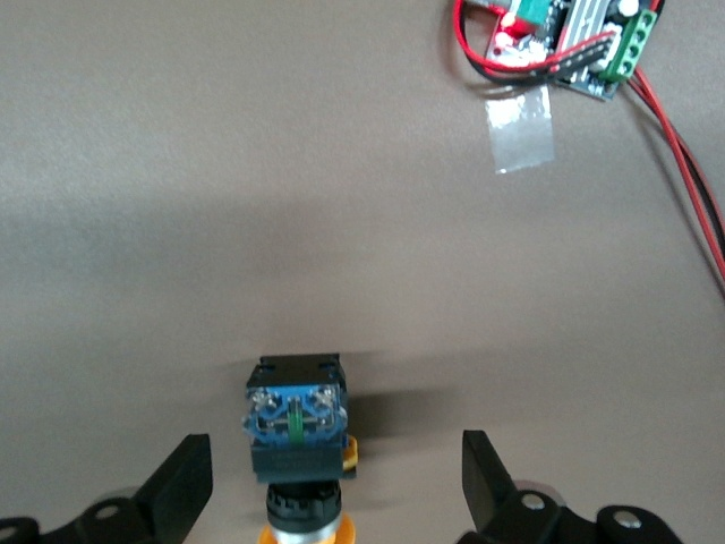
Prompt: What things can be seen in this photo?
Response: A small circuit board with wires, a piece of clear tape, a switch-like electrical part and black gripper fingers on a plain greyish surface.

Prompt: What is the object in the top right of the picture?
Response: A circuit board with wires attached

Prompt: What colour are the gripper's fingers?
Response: Black

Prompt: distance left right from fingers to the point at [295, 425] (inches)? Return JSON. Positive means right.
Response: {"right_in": -0.6}

